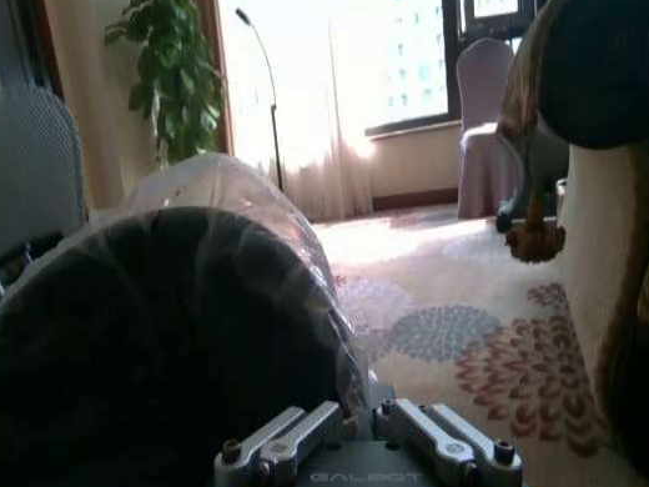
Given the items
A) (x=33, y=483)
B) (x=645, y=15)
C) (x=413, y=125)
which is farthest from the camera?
(x=413, y=125)

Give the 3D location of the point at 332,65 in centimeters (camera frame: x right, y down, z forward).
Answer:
(6.4, -108.6, 335.4)

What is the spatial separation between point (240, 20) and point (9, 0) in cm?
173.6

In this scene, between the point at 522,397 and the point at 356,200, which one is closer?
the point at 522,397

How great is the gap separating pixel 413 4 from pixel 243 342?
3.484 metres

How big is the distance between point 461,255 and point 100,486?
6.387 ft

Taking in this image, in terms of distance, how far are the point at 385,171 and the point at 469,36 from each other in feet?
3.280

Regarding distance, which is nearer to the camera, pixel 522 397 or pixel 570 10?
pixel 570 10

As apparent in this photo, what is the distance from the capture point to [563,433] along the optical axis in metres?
0.811

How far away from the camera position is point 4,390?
179 millimetres

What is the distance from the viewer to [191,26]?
3.172m

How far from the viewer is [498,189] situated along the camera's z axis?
2552mm

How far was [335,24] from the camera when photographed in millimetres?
3340

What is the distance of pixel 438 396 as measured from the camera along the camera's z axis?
3.289ft

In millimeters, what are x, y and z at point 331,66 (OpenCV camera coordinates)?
(54, -1080, 3358)

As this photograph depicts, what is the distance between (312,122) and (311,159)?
22.9cm

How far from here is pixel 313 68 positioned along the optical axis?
3.452 meters

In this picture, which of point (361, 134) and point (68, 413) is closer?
point (68, 413)

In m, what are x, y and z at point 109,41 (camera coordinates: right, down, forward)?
(-1.619, -1.134, 3.104)

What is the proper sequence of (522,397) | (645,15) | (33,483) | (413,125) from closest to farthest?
(33,483) < (645,15) < (522,397) < (413,125)

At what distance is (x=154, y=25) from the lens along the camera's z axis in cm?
309.6

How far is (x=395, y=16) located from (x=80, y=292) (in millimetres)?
3498

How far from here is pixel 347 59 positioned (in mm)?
3407
